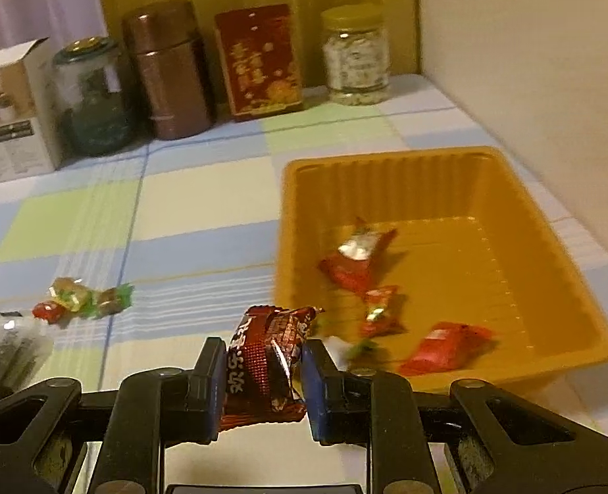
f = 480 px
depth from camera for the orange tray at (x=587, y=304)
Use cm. 27.9 cm
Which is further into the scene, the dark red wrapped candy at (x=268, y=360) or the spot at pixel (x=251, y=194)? The spot at pixel (x=251, y=194)
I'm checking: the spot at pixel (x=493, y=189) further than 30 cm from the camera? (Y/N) Y
